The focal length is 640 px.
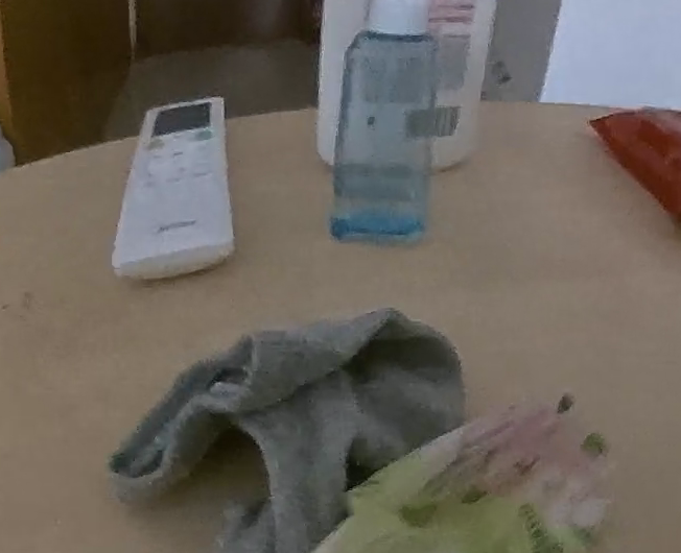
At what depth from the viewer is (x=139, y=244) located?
0.801ft

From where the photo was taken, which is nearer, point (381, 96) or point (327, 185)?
point (381, 96)

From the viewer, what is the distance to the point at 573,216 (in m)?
0.293

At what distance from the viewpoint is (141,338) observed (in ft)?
0.733

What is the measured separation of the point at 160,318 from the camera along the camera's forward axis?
232 mm

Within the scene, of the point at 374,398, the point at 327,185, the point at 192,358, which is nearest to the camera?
the point at 374,398

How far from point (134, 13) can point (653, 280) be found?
12.561 ft

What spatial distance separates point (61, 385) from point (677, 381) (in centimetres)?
21.3

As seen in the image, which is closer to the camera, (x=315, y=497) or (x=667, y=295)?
(x=315, y=497)

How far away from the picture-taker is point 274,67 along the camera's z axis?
10.525 ft

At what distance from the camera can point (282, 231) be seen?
0.917 ft

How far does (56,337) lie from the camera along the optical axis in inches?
9.04

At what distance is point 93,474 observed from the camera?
0.174m

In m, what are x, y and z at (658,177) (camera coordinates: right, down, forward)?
(0.161, -0.061, 0.311)

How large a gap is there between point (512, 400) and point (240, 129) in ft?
0.851

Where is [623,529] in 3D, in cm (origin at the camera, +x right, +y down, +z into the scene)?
(7.4, 6.5, 14.8)

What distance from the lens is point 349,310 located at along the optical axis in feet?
0.757

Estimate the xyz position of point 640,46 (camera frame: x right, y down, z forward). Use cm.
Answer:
(70.5, -64.4, 147.0)

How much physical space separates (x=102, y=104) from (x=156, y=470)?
107.05 inches

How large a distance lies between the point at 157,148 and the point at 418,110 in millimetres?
146

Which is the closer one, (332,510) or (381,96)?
(332,510)

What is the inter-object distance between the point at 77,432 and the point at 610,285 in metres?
0.205

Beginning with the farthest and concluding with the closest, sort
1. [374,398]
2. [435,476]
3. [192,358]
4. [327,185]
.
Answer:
[327,185] → [192,358] → [374,398] → [435,476]
